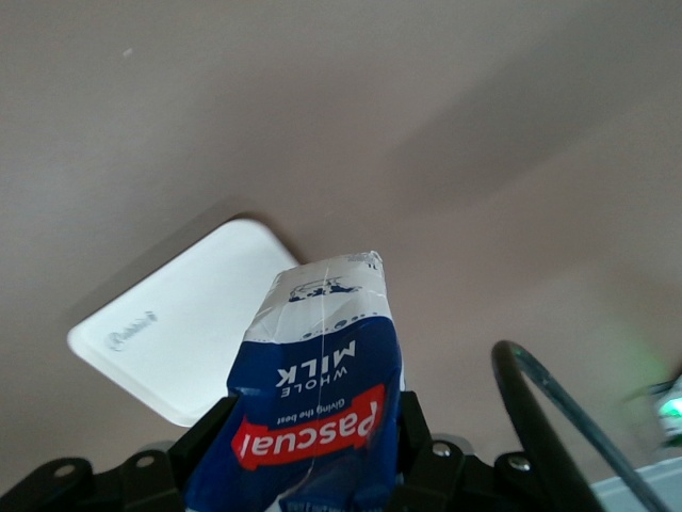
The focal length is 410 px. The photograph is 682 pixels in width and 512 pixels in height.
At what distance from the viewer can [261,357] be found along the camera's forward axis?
0.160 meters

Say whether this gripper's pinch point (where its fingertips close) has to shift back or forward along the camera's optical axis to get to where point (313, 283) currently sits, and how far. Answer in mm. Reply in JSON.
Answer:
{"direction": "forward", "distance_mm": 49}

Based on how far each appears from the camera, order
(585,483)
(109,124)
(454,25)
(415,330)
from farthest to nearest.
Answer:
(415,330)
(109,124)
(454,25)
(585,483)

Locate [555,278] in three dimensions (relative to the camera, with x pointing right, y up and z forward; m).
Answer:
(0.251, -0.025, 0.485)

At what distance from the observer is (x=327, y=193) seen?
425 millimetres

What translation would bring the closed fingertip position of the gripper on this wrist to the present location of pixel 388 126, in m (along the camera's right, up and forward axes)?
(0.053, 0.184, 0.227)

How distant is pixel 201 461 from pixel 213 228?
35.4 centimetres

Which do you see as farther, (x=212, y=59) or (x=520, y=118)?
(x=520, y=118)

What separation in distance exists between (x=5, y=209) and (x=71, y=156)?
105 millimetres

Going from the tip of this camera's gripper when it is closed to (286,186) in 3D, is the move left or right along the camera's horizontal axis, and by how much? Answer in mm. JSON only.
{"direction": "left", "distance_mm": 48}

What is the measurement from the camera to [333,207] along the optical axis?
43.3 cm

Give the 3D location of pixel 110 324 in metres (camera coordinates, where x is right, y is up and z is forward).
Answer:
(-0.288, -0.083, 0.505)

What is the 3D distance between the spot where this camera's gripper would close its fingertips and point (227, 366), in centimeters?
41.4

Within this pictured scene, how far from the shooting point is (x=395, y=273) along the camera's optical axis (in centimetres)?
47.7

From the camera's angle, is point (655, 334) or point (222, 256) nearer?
point (222, 256)

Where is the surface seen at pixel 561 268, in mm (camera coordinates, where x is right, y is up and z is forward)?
(253, -12, 477)

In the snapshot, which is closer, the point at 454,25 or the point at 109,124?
the point at 454,25

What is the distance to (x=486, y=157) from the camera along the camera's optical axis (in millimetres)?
408

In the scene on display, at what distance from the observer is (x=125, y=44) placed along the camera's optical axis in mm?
351

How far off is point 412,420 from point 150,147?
14.74 inches

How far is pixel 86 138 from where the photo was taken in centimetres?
39.2

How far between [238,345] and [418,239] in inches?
10.37

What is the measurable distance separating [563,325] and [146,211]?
515mm

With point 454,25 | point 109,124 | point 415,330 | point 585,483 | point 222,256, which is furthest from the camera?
point 415,330

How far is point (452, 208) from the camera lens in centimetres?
43.6

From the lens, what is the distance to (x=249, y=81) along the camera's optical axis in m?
0.369

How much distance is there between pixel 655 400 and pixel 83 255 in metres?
0.795
